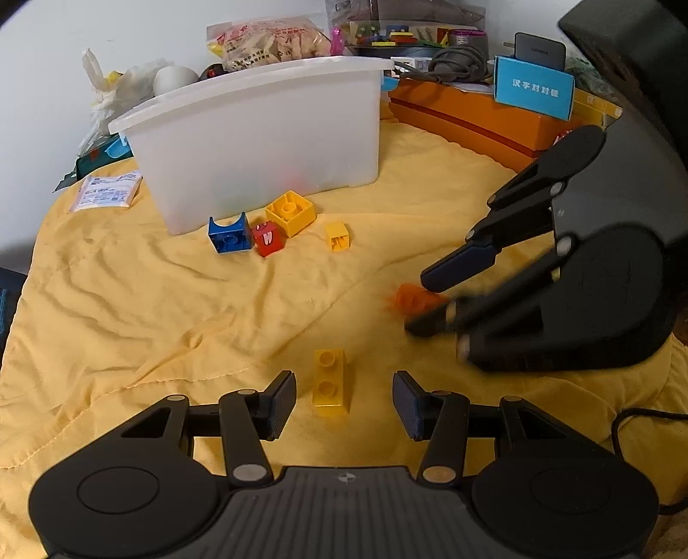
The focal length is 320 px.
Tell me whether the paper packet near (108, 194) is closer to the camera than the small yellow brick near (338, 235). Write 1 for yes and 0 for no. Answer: 0
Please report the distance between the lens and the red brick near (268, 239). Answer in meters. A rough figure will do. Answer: ~0.26 m.
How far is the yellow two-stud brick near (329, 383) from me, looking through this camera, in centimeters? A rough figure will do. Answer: ~17 cm.
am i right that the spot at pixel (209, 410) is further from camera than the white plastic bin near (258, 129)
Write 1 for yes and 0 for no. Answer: 0
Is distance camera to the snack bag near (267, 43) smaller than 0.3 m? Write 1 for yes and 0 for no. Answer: 0
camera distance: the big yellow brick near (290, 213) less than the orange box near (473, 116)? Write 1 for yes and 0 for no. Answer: 1
